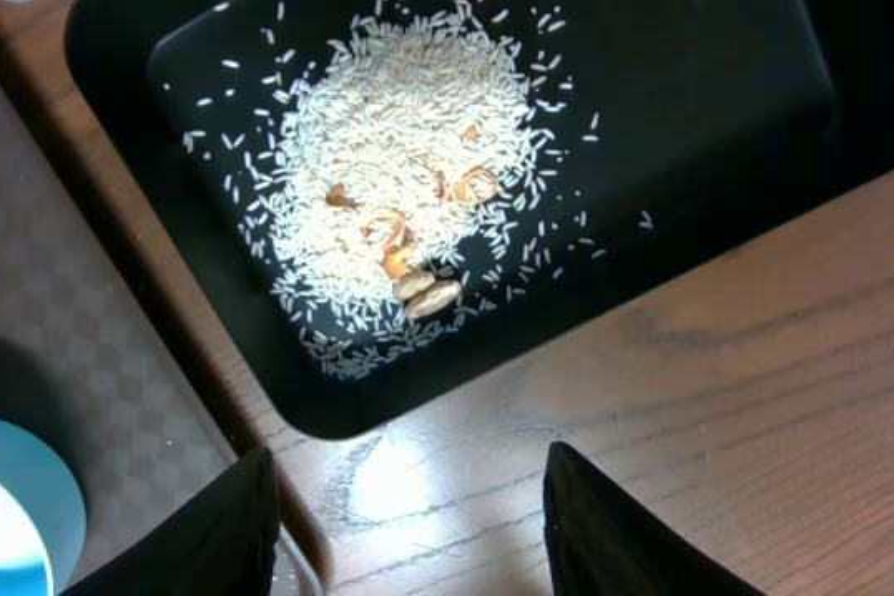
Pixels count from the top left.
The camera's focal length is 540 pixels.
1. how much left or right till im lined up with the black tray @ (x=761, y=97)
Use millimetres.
About 149 millimetres to the right, I think.
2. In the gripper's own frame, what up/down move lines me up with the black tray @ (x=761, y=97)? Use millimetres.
It's 54 millimetres up in the gripper's frame.
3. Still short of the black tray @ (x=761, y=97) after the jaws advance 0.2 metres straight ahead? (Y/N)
N
